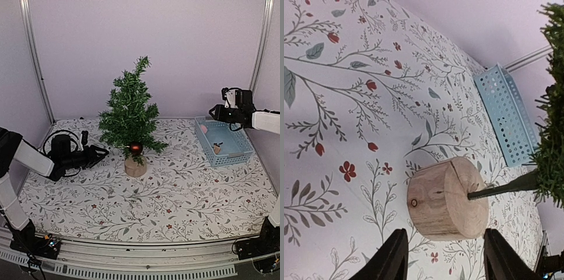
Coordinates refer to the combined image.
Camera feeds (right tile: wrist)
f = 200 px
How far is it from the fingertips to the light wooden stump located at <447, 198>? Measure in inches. 3.3 in
